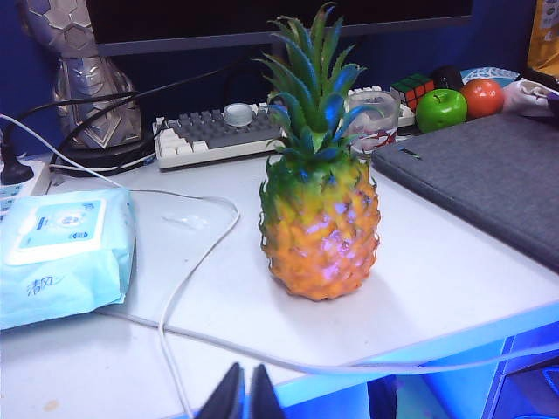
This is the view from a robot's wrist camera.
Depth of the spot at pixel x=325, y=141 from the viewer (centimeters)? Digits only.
28.5
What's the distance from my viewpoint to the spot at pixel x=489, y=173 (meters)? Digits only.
0.505
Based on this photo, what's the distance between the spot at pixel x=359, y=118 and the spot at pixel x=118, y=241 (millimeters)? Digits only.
404
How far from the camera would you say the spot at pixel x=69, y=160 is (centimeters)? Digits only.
61.0
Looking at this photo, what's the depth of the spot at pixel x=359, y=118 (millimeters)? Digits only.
614
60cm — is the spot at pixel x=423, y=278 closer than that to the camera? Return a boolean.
true
